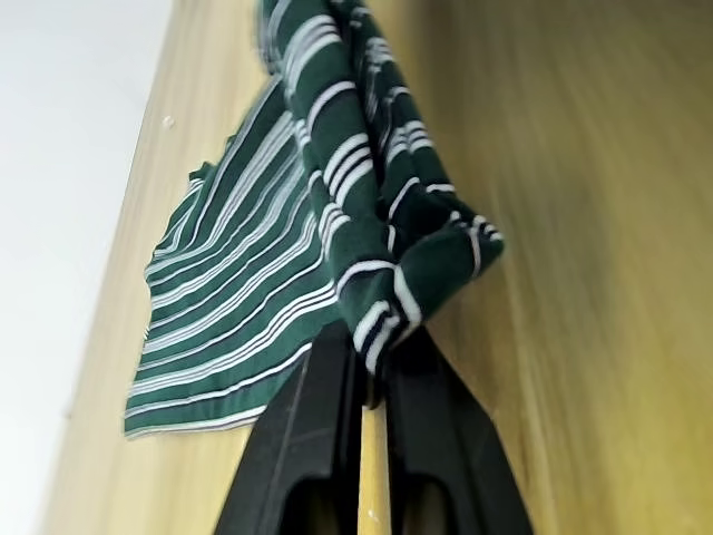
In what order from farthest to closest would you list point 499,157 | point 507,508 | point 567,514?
point 499,157
point 567,514
point 507,508

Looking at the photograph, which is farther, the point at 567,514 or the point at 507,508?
the point at 567,514

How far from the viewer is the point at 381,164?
0.092 meters

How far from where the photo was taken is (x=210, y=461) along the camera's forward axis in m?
0.201

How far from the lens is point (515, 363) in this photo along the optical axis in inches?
3.86

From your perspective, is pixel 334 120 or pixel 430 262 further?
pixel 334 120

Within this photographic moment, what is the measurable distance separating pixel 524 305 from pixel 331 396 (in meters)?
0.067

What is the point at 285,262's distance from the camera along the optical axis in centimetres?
18.0

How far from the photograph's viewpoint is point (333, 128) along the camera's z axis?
92mm

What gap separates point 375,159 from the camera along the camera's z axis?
0.307 ft

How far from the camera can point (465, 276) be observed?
0.072 meters

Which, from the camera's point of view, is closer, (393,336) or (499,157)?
(393,336)

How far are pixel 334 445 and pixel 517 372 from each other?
2.54 inches

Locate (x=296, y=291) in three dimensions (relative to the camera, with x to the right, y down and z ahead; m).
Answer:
(-0.032, 0.001, 0.166)

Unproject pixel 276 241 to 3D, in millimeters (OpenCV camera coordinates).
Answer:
(-49, -28, 197)

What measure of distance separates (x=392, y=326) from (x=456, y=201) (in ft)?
0.128

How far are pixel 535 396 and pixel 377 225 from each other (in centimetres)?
6.5

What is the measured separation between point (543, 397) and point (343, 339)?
0.061 metres

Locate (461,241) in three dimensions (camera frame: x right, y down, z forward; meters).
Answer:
(0.021, -0.010, 0.072)

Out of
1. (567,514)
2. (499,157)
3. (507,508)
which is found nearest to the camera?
(507,508)

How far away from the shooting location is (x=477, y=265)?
0.074 m

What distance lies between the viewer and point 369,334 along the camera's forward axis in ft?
0.223

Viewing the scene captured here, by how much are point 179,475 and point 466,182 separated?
0.254 meters
